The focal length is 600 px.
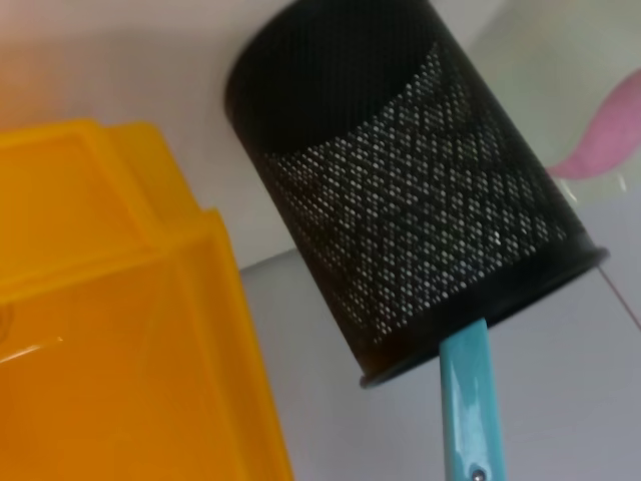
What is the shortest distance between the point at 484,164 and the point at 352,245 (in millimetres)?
41

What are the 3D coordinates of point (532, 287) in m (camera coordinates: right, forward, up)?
(0.050, 0.150, -0.011)

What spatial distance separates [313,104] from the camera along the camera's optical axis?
0.577ft

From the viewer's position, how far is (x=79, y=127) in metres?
0.134

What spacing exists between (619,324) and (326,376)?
21.7cm

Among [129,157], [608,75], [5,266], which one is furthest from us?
[608,75]

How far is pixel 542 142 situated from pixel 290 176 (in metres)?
0.114

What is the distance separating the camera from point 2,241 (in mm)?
119

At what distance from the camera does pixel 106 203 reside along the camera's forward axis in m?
0.128

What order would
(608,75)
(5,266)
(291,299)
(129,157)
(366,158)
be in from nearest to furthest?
(5,266) → (129,157) → (366,158) → (608,75) → (291,299)

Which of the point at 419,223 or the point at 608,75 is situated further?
the point at 608,75

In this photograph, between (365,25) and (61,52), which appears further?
(365,25)

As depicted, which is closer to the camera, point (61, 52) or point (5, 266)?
point (5, 266)

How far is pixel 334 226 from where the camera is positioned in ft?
0.555

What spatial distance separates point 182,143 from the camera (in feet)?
0.710

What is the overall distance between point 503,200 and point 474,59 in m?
0.127

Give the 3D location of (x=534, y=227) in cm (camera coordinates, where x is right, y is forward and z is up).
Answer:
(5.3, 15.6, 0.4)

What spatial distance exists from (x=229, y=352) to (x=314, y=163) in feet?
0.202

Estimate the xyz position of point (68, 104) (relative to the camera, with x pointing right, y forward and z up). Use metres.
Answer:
(-0.072, 0.171, 0.038)

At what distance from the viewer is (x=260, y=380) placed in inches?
5.53

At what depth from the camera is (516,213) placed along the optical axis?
6.17 inches

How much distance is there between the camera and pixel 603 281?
44.1cm

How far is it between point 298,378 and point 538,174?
0.225 metres
